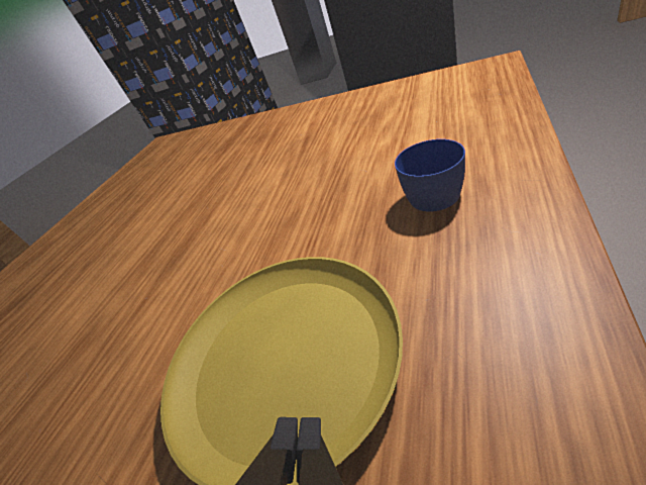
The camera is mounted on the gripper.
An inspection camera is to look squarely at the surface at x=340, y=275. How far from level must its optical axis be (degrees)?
53

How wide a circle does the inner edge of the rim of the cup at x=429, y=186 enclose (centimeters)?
7

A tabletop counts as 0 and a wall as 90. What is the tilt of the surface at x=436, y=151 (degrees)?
86

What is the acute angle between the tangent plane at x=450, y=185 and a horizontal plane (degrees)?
83

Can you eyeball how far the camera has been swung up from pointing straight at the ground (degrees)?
52

